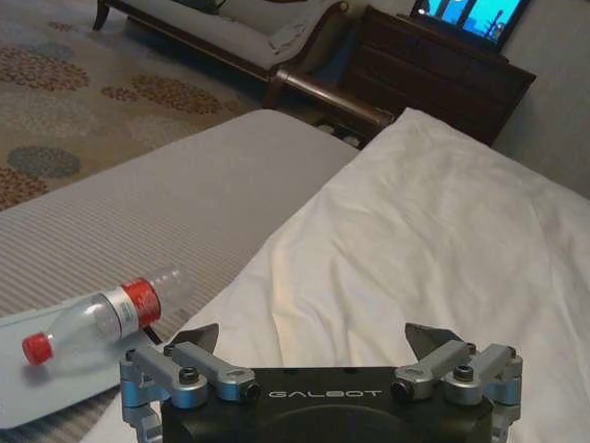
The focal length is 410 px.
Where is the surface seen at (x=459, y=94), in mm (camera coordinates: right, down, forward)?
(1061, -819, 2673)

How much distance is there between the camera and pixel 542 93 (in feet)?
9.614

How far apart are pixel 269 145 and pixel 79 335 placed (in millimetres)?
900

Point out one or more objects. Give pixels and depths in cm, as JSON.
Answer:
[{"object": "tray", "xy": [17, 385], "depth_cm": 41.7}, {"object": "bottle", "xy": [101, 315], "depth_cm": 47.1}]

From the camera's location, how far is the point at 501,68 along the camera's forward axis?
2.540 meters

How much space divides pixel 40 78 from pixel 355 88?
6.248ft

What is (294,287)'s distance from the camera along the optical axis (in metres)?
0.471

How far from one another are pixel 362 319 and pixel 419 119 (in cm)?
117.7

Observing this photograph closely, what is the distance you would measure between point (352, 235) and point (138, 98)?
7.002 feet

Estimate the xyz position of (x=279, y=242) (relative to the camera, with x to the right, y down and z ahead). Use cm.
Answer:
(-2.1, 3.0, 59.0)

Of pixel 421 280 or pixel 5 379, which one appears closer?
pixel 5 379

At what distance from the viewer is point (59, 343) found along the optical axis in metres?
0.440

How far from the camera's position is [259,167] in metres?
1.102

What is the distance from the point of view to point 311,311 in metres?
0.434

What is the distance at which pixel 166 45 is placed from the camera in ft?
11.110

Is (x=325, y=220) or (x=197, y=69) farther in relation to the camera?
(x=197, y=69)

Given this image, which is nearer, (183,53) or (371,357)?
(371,357)

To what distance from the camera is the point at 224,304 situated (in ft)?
1.394
